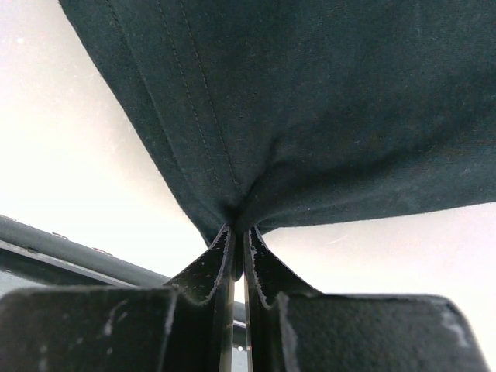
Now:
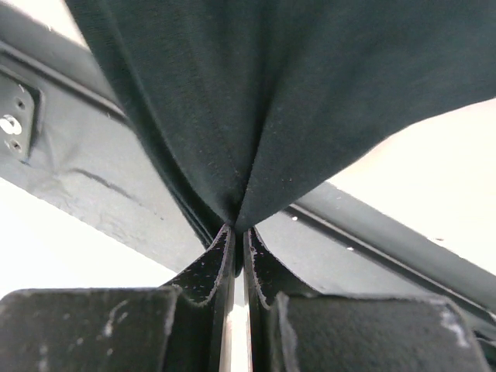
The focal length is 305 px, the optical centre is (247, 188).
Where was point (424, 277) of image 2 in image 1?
out of view
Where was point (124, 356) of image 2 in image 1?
on the gripper
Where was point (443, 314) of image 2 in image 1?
on the gripper
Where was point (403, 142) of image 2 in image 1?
[364, 278]
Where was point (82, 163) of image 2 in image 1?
out of view
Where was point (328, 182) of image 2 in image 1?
hidden
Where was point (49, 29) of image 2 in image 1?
out of view
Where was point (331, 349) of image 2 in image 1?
on the gripper
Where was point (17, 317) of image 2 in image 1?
on the gripper
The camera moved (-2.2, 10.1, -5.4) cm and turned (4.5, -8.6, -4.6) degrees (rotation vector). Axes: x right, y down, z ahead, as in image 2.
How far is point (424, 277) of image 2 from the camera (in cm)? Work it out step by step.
Match in image 1: out of view, so can't triangulate
Estimated depth: about 25.5 cm
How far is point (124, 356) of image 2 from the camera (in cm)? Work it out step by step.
Match in image 1: it moves with the camera, so can't triangulate
Estimated depth: about 3.0 cm
